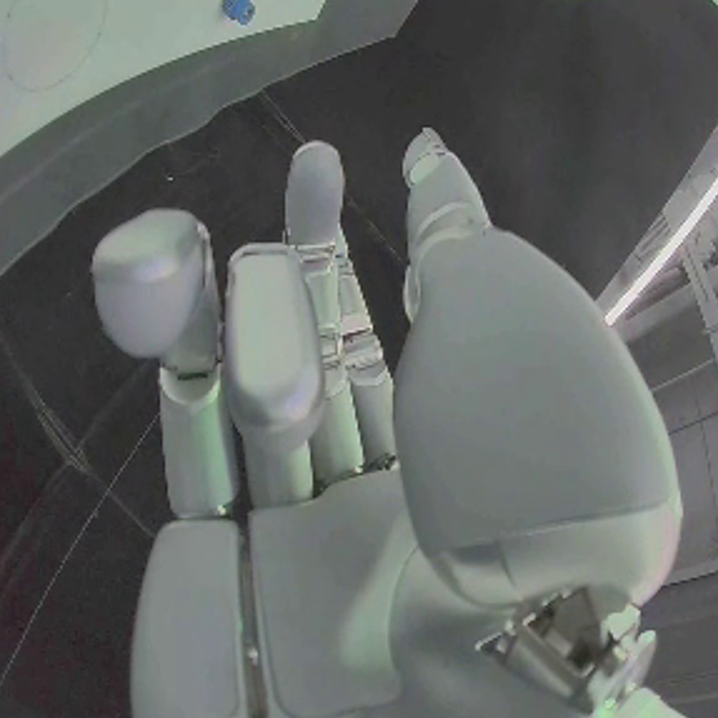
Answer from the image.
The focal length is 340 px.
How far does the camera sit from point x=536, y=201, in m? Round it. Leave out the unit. 0.98
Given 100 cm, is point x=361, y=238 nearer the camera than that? Yes
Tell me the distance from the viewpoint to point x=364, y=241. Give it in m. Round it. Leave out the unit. 0.82
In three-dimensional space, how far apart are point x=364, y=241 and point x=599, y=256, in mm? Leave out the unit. 944
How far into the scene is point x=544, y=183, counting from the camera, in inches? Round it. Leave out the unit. 37
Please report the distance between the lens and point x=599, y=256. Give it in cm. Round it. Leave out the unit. 105
